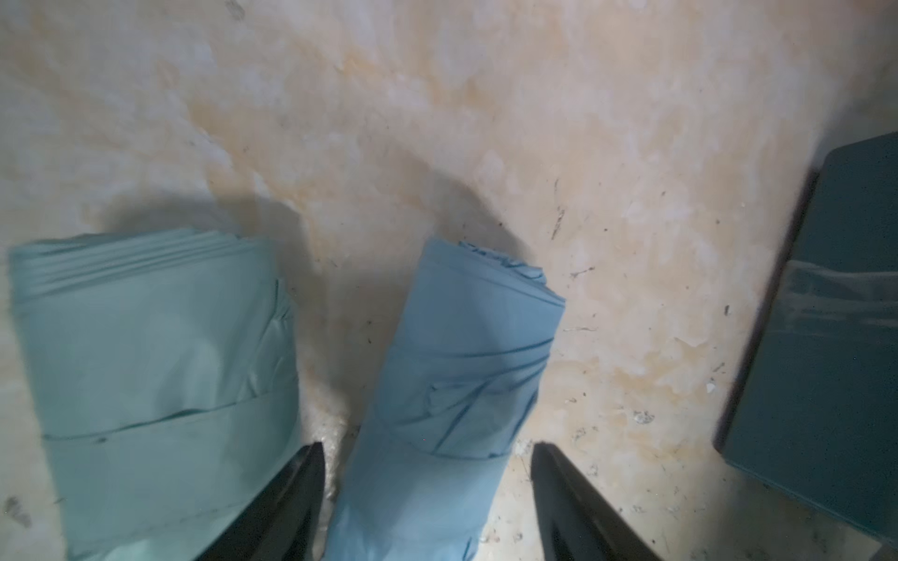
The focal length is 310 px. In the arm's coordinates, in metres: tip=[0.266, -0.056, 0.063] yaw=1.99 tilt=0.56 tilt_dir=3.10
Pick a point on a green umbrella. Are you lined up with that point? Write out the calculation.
Green umbrella: at (155, 364)
Where the gripper would land: (430, 450)
Error right in the picture ≈ -0.082 m
Error up in the picture ≈ 0.027 m
Picture right, in the arm's axes = (cos(yaw), sin(yaw)) = (cos(1.99), sin(1.99)) = (-0.407, 0.913)
Picture up, in the arm's axes = (-sin(yaw), cos(yaw)) = (-0.913, -0.407)
Move = error right × picture right + error up × picture up = -0.082 × (-0.407, 0.913) + 0.027 × (-0.913, -0.407) = (0.009, -0.086) m
New position = tip + move = (0.266, -0.056) + (0.009, -0.086) = (0.275, -0.142) m
Distance to move = √(0.009² + (-0.086)²) = 0.086 m
Lined up (within 0.02 m)? 0.086 ≥ 0.02, so no
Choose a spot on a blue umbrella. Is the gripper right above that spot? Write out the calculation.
Blue umbrella: at (461, 359)
Where the gripper would land: (430, 450)
Error right in the picture ≈ 0.010 m
Error up in the picture ≈ 0.027 m
Picture right, in the arm's axes = (cos(yaw), sin(yaw)) = (cos(1.99), sin(1.99)) = (-0.407, 0.913)
Picture up, in the arm's axes = (-sin(yaw), cos(yaw)) = (-0.913, -0.407)
Move = error right × picture right + error up × picture up = 0.010 × (-0.407, 0.913) + 0.027 × (-0.913, -0.407) = (-0.029, -0.002) m
New position = tip + move = (0.266, -0.056) + (-0.029, -0.002) = (0.237, -0.058) m
Distance to move = √((-0.029)² + (-0.002)²) = 0.029 m
Lined up (within 0.02 m)? 0.029 ≥ 0.02, so no
